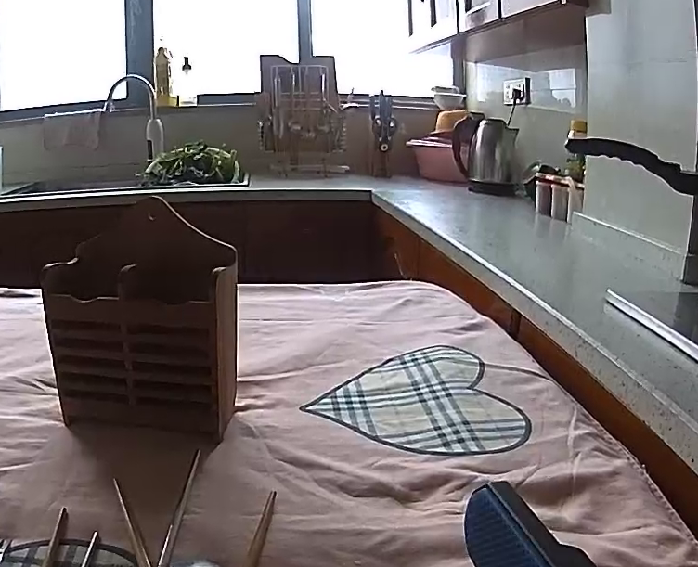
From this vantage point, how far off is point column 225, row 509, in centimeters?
Approximately 34.7 cm.
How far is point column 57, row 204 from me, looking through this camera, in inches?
Approximately 57.0 in.
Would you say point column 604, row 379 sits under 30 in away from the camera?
Yes.
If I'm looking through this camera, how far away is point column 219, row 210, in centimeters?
Approximately 154.7 cm.
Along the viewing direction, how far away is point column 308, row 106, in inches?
Approximately 74.2 in.
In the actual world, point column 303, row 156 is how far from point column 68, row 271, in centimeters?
Approximately 154.9 cm.
